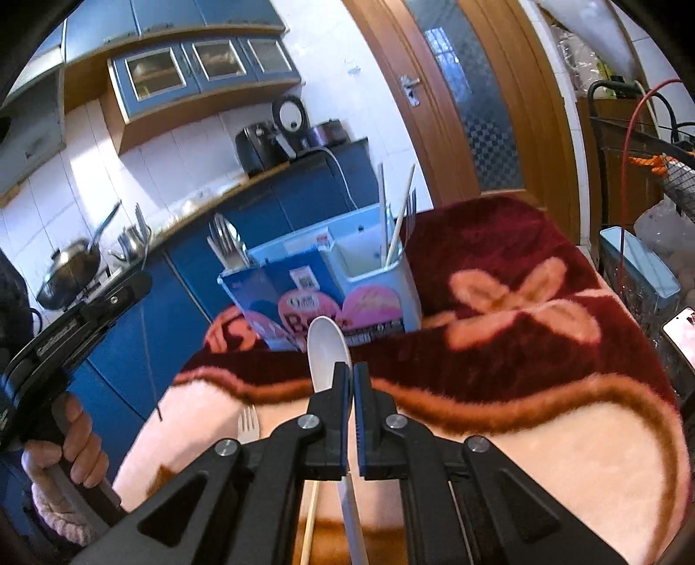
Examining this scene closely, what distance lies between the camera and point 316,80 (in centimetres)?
119.2

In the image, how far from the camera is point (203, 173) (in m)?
1.134

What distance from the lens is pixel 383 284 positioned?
222 mm

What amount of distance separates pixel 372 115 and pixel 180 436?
160.0 cm

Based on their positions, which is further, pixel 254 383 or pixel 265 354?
pixel 265 354

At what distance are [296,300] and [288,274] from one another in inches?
1.02

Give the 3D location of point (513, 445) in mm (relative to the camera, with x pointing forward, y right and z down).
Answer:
(123, 101, 88)

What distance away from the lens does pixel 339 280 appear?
0.222 metres

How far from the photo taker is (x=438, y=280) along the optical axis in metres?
0.295

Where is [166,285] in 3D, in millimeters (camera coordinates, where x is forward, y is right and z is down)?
(637, -522, -46)

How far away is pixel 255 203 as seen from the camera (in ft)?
2.825

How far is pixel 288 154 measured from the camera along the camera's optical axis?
3.547 feet

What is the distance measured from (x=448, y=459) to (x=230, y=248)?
0.986ft

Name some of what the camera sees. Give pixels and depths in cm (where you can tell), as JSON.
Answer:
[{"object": "wooden chopstick", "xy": [311, 522], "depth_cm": 12.7}, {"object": "white plastic spoon", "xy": [328, 352]}, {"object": "white plastic fork", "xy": [249, 424], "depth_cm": 22.4}]

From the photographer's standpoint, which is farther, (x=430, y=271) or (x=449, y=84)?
(x=449, y=84)

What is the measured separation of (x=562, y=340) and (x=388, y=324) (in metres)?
0.159

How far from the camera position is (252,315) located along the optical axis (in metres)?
0.271
